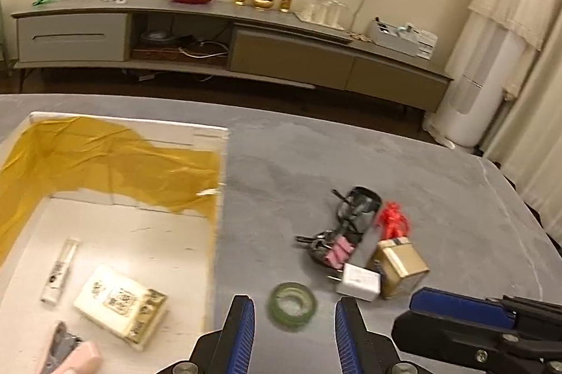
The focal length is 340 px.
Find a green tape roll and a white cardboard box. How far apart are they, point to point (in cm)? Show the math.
Green tape roll: at (292, 301), depth ≈ 34.4 cm
White cardboard box: at (162, 248), depth ≈ 34.5 cm
Offset across the image ≈ 14.9 cm
Depth offset = 34.5 - 34.4 = 0.1 cm
Distance = sqrt(offset across the image^2 + depth offset^2) = sqrt(14.9^2 + 0.1^2) = 14.9 cm
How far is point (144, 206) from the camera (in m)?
0.372
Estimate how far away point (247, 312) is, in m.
0.111
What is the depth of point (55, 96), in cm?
51.4
